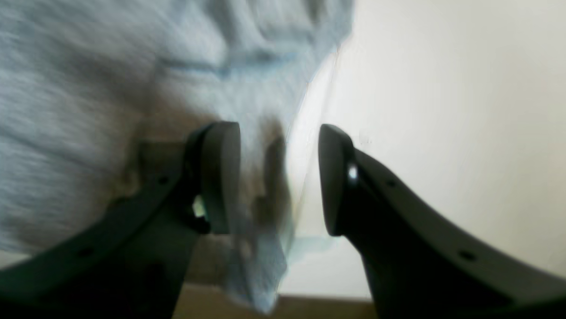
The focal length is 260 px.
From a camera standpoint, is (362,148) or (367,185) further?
(362,148)

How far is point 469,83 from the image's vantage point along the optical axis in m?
0.18

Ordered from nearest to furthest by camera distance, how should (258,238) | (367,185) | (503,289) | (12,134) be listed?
(503,289) → (367,185) → (12,134) → (258,238)

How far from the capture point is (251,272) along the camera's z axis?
0.574 ft

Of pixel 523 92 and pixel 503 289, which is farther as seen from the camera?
pixel 523 92

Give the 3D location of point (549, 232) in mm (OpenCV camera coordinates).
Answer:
(267, 73, 260)

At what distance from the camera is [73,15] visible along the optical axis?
11.7 cm

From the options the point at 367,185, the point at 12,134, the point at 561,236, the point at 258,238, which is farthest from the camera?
the point at 561,236

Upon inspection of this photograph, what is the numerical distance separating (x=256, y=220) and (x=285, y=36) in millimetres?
112

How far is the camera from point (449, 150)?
197 mm

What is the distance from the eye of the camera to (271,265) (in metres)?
0.18

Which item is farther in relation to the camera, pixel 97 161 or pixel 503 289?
pixel 97 161

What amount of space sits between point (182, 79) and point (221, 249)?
10.5cm

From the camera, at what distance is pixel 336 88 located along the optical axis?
0.524 ft

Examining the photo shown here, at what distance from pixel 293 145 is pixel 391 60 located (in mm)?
82

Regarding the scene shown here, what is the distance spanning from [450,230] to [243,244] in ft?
0.43

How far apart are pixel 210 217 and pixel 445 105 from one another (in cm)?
17.8

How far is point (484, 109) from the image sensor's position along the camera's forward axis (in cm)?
19.4

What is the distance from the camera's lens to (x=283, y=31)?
0.469ft

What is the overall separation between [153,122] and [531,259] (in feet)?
1.21

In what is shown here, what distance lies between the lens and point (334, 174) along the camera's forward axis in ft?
0.30

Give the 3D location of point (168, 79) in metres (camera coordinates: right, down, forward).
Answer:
(-0.060, -0.041, 0.133)

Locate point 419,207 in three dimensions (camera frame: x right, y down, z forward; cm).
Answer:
(3.6, 1.3, 6.9)
